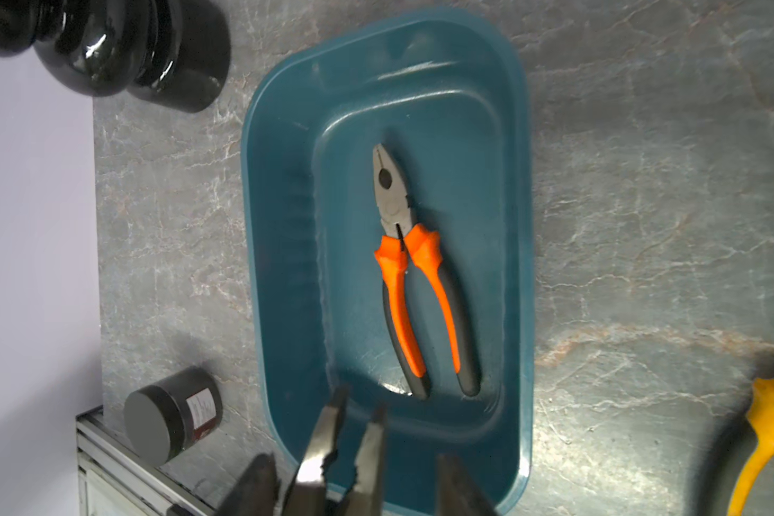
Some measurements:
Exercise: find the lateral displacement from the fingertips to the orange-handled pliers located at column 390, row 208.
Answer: Right by 0.9 in.
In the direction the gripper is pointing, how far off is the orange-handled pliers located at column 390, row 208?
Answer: ~6.5 in.
